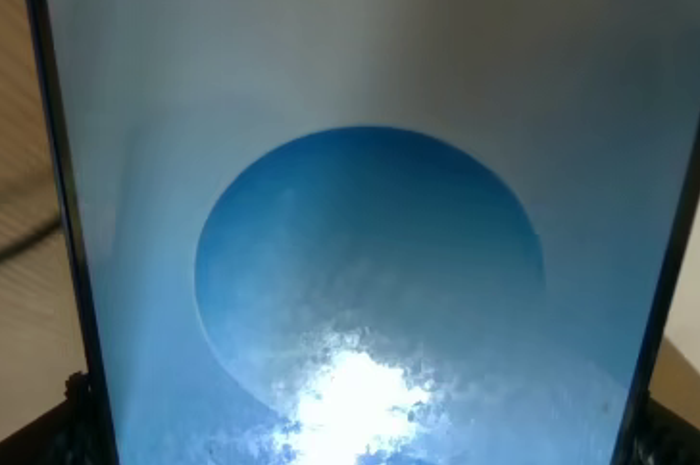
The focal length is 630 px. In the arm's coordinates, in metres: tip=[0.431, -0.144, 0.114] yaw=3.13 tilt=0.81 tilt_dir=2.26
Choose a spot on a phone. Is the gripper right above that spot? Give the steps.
Phone: at (385, 64)
Where the gripper would land: (359, 433)
Offset right in the image ≈ 0.018 m
Offset up in the image ≈ 0.047 m
Image right, in the arm's axes = (cos(yaw), sin(yaw)) = (cos(3.13), sin(3.13)) = (-1.000, 0.012)
Image up, in the arm's axes = (-sin(yaw), cos(yaw)) = (-0.012, -1.000)
Move = offset right * image right + offset up * image up = 0.018 * (-1.000, 0.012) + 0.047 * (-0.012, -1.000) = (-0.019, -0.047) m
New position = tip + move = (0.431, -0.144) + (-0.019, -0.047) = (0.412, -0.191) m
Distance to move = sqrt((-0.019)^2 + (-0.047)^2) = 0.051 m
Lined up (within 0.02 m)? 0.051 >= 0.02, so no
